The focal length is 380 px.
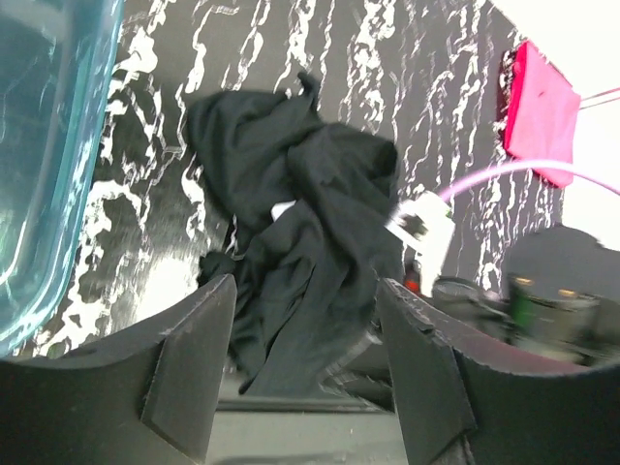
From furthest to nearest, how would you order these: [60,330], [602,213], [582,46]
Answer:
[602,213]
[582,46]
[60,330]

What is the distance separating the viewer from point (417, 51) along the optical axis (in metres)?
0.583

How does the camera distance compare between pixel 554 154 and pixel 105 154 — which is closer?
pixel 105 154

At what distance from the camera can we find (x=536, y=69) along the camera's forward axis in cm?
74.6

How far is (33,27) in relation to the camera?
317 millimetres

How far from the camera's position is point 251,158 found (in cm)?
39.4

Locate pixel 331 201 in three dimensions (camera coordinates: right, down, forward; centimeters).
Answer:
(2.5, -4.3, 46.0)

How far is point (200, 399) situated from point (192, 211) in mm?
307

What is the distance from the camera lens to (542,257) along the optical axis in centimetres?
21.9

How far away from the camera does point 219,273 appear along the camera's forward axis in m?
0.400

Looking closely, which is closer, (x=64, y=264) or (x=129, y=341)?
(x=129, y=341)

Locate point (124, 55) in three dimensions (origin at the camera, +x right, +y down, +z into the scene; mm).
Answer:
(-179, -173, 358)

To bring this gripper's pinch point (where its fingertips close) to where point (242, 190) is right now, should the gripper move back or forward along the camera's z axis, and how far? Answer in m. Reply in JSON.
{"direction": "forward", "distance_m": 0.239}

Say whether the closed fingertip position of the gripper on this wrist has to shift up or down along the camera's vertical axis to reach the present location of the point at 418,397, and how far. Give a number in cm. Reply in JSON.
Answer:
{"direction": "down", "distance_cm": 2.3}

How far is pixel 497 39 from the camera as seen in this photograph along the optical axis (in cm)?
71.0

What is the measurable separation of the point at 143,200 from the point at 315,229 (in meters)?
0.174

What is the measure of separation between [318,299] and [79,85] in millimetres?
329

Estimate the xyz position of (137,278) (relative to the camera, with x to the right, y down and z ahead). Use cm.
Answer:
(-16.6, 4.0, 35.8)

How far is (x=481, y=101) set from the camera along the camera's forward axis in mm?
673

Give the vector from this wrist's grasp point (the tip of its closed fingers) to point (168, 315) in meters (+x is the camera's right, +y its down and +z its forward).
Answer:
(-0.036, 0.002, -0.050)

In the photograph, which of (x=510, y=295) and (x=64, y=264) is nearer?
(x=510, y=295)

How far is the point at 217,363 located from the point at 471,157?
63.4 cm

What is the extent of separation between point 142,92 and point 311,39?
0.226 meters

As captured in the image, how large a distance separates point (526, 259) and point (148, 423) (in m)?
0.221

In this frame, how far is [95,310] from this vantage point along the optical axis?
339 millimetres

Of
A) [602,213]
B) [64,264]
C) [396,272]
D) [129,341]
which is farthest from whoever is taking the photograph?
[602,213]

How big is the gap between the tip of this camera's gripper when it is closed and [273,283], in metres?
0.246
